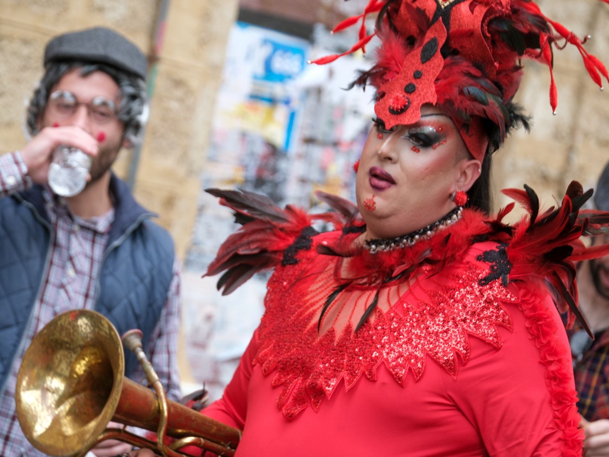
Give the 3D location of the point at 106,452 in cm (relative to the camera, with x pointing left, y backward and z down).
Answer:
(71, -252, 80)

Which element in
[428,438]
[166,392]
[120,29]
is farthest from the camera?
[120,29]

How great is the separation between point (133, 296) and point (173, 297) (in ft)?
0.73

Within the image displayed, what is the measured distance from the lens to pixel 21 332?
2.70 meters

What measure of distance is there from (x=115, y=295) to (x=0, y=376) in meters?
0.52

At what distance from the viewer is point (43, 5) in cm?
409

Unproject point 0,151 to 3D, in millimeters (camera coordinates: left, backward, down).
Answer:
(1773, -4097, -450)

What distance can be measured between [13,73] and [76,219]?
1.59 m

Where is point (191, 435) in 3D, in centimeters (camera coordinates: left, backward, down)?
(34, -213, 63)

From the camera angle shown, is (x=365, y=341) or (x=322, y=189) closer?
(x=365, y=341)

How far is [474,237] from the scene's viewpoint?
1922 millimetres

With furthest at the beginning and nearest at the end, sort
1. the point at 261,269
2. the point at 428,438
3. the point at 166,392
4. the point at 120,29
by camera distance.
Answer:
1. the point at 120,29
2. the point at 166,392
3. the point at 261,269
4. the point at 428,438

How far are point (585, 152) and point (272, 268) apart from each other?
3291mm

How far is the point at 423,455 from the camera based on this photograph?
171 cm

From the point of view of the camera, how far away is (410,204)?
6.29ft

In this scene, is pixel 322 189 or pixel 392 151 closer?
pixel 392 151

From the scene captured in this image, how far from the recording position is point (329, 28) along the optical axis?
4619 millimetres

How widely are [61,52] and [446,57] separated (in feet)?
5.98

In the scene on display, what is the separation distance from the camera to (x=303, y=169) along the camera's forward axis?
15.3 feet

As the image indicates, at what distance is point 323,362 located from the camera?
191cm

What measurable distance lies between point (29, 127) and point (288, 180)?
6.04 feet

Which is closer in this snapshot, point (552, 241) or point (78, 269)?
point (552, 241)

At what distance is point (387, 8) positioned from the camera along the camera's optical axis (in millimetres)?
2102
